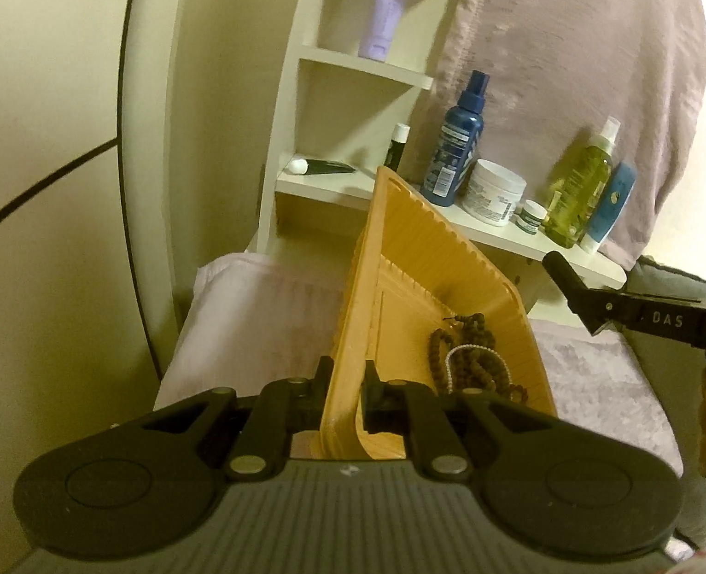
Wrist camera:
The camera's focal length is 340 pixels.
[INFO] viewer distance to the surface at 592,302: 20 cm
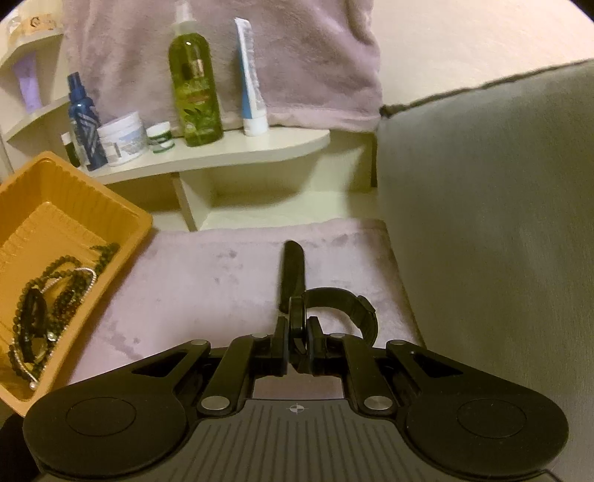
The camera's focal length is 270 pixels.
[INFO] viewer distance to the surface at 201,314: 23 cm
